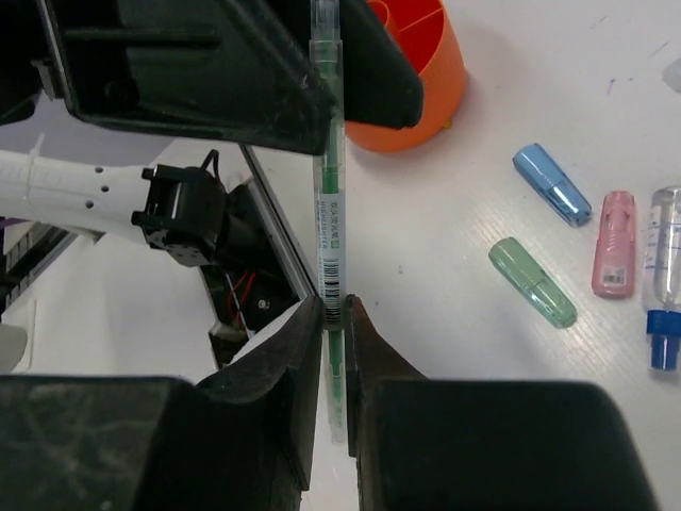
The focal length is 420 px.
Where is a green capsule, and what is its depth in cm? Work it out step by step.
Location: (509, 258)
Endpoints: (497, 243), (570, 325)
Size in the image = √((570 - 497)² + (325 - 243)²) = 110 px
Actual size ≈ 8.6 cm
Distance from the camera = focal length × actual size / size in the image = 420 × 8.6 / 110 = 32.8 cm
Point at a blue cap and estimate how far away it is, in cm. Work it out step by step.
Location: (663, 327)
Endpoints: (663, 311), (663, 369)
Size in the image = 369 - 311 = 58 px
Actual size ≈ 3.8 cm
Distance from the camera = focal length × actual size / size in the image = 420 × 3.8 / 58 = 27.5 cm
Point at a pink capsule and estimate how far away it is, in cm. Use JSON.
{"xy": [615, 247], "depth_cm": 31.2}
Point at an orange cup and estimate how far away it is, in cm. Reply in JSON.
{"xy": [417, 23], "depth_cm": 37.7}
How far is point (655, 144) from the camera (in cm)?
33.2
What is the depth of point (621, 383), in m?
0.291
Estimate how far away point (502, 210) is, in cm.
37.7
